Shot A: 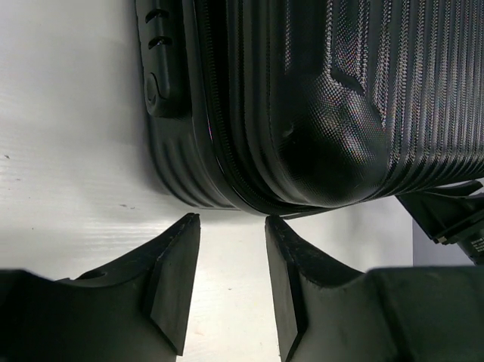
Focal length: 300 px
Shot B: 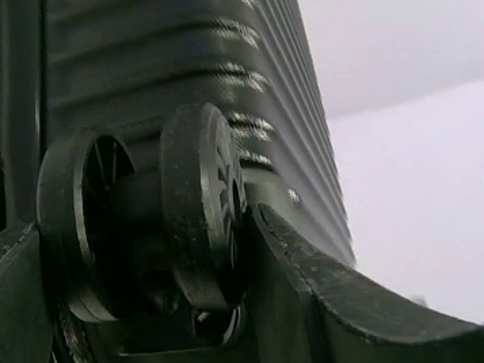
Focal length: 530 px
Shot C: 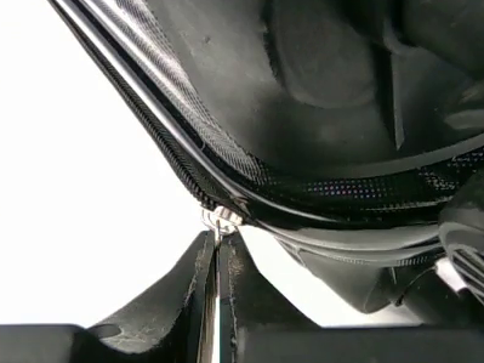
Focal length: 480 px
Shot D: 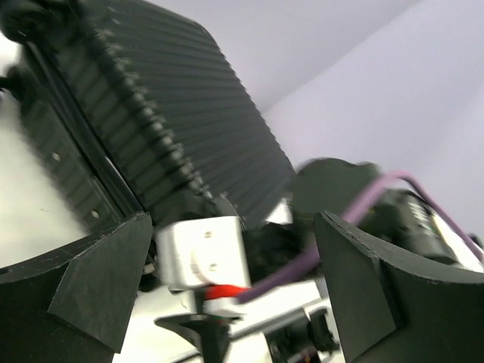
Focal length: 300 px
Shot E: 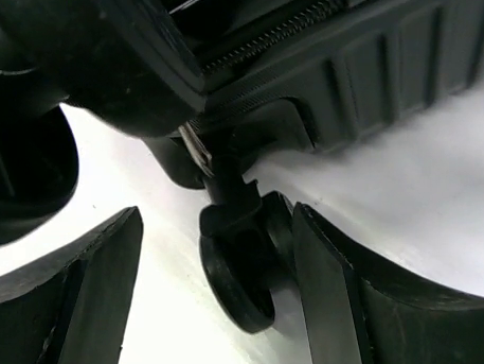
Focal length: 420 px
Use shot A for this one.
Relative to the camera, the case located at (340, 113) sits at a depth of 13.2 centimeters.
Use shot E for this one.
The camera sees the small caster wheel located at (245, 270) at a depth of 18.4 centimeters.
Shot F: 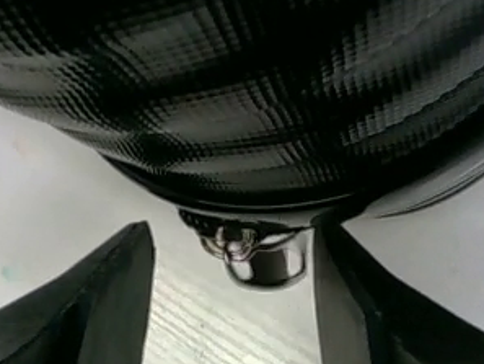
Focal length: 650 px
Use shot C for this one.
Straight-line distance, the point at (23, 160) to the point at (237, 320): 32.5 centimeters.
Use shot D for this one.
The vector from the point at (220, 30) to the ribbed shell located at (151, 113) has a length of 59.5 centimeters.
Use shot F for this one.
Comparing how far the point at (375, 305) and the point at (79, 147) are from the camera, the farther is the point at (79, 147).
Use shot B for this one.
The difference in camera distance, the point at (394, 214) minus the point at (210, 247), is 81.1 centimeters.
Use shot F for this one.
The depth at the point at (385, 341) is 8.3 centimeters.
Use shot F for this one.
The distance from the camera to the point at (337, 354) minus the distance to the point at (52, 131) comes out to -17.4 centimeters.
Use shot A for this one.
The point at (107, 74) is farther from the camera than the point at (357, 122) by 9.6 centimeters.
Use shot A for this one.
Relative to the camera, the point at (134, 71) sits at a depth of 24.9 centimeters.
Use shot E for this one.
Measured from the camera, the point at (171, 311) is 22.4 centimeters away.
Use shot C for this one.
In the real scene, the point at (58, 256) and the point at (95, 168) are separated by 6.4 centimeters, point to point.
